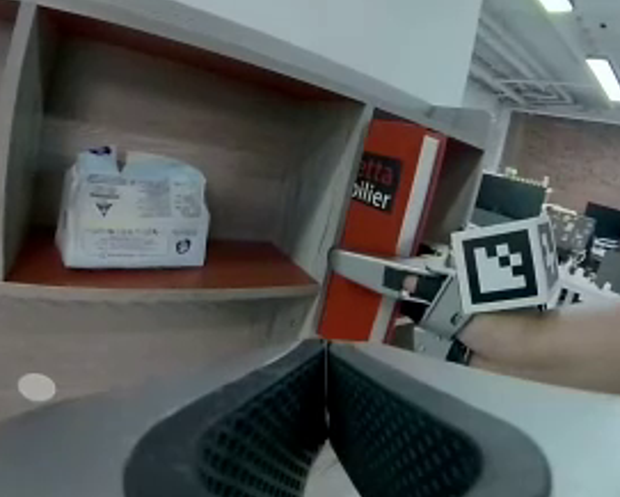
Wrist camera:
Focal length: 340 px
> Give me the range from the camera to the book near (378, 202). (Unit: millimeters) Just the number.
331
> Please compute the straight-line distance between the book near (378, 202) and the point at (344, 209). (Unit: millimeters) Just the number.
60
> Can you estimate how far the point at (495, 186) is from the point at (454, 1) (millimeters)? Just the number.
2370
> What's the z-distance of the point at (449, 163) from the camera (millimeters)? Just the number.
531
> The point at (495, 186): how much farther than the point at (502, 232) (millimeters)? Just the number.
2293
